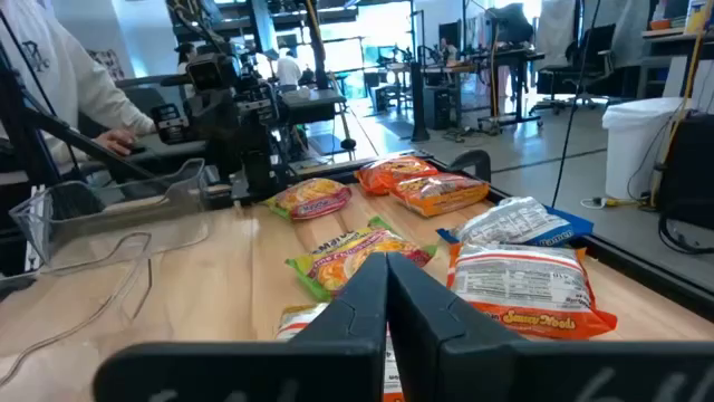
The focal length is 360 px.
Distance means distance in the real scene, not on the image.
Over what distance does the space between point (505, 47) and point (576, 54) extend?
1575 mm

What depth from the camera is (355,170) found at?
0.81 m

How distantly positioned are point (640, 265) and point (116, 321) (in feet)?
1.88

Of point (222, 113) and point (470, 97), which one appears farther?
point (470, 97)

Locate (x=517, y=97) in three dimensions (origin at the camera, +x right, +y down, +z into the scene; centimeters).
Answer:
(208.6, -135.4, 460.3)

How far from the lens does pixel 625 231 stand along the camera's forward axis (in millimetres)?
2015

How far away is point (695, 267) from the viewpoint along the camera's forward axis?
5.386 ft

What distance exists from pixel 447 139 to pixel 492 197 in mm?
4240

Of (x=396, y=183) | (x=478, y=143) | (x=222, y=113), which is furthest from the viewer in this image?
(x=478, y=143)

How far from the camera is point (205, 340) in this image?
14.24 inches

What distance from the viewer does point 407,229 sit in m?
0.54

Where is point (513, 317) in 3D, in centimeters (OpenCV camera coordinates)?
(13.9, 9.9, 31.3)

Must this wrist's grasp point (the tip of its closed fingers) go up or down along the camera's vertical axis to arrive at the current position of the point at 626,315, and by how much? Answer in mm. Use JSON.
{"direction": "down", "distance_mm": 83}

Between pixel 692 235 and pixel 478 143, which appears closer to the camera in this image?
pixel 692 235

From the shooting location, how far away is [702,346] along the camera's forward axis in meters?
0.04

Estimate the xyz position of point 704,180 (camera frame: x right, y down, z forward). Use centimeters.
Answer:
(175.0, -11.6, 179.0)

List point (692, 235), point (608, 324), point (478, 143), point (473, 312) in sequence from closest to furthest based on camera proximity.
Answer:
point (473, 312) → point (608, 324) → point (692, 235) → point (478, 143)

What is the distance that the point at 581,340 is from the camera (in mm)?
297

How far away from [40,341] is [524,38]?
4.96 meters

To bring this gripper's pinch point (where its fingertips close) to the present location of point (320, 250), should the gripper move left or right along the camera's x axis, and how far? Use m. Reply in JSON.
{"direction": "left", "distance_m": 0.052}

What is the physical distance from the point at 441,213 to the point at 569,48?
5.87 m

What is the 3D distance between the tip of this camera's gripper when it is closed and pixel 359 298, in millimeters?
36

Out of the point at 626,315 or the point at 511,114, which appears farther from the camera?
the point at 511,114

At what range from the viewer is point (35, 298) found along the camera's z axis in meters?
0.48

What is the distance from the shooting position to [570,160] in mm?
3268

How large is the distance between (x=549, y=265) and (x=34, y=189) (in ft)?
2.61

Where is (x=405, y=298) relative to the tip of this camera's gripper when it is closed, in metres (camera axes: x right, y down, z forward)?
(0.001, 0.003, -0.026)
